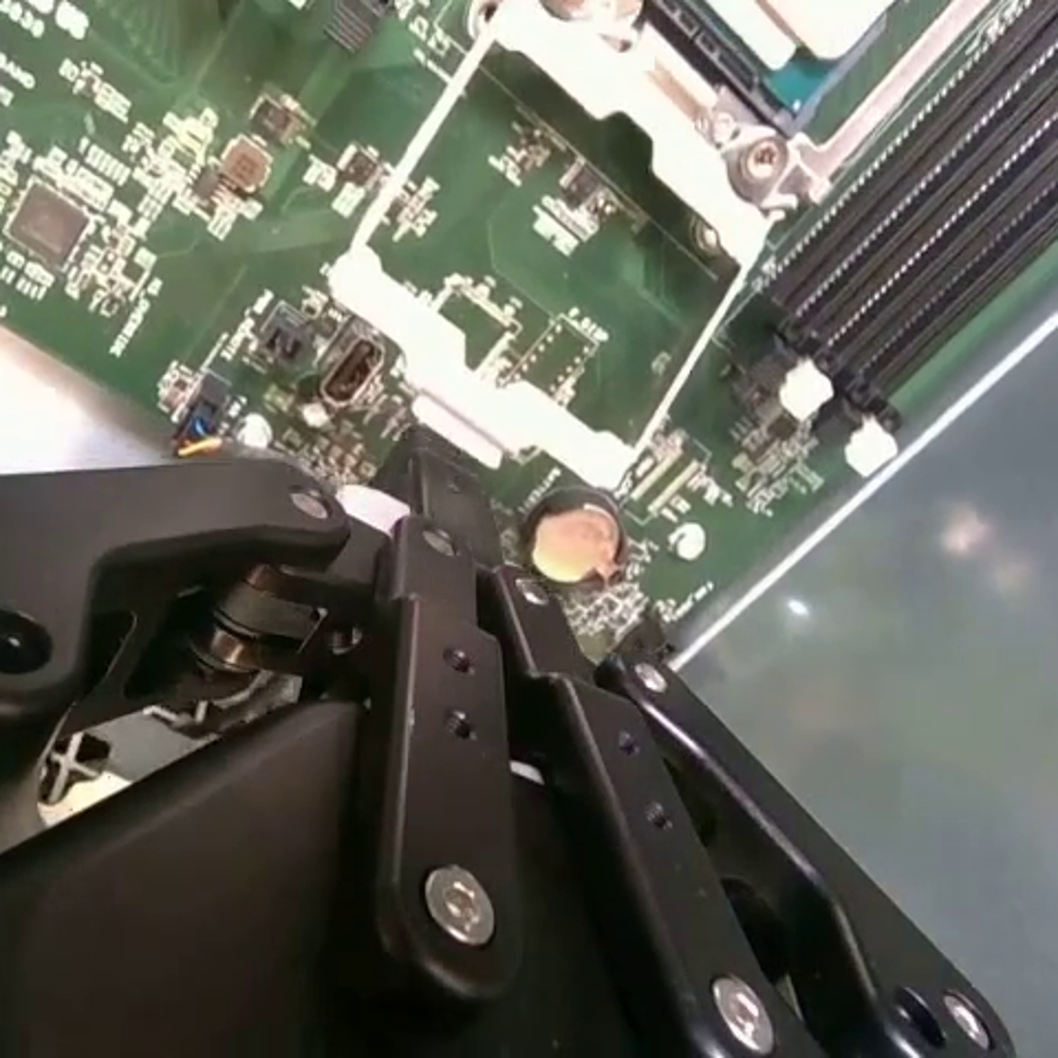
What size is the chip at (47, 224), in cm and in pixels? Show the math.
Physical size ~ 1.2 cm
Endpoints: (29, 252), (64, 199)
Size in the image = sqrt((64 - 29)**2 + (252 - 199)**2) = 64 px
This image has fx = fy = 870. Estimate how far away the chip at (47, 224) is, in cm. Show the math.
Distance = focal length * physical size / size in the image = 870 * 1.2 / 64 = 16.3 cm
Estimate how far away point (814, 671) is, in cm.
20.9
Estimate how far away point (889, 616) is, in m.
0.20
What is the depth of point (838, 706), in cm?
21.7
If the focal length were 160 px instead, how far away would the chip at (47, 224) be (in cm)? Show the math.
Distance = focal length * physical size / size in the image = 160 * 1.2 / 64 = 3.0 cm
